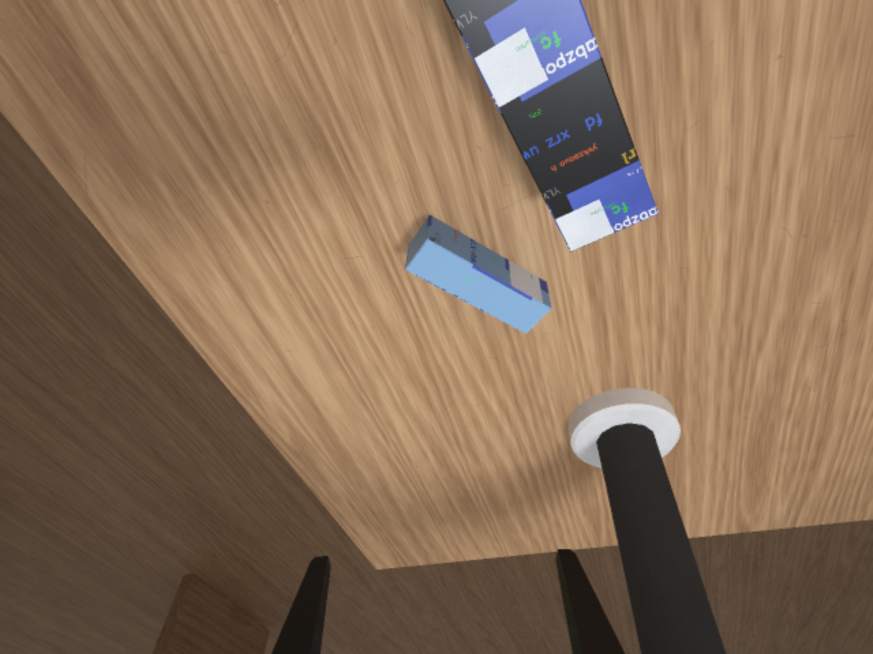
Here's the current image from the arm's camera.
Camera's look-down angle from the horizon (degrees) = 49
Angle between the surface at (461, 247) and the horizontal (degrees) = 90
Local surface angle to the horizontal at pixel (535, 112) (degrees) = 0
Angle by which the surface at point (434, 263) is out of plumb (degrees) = 90
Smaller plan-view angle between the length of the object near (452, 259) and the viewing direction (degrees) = 61
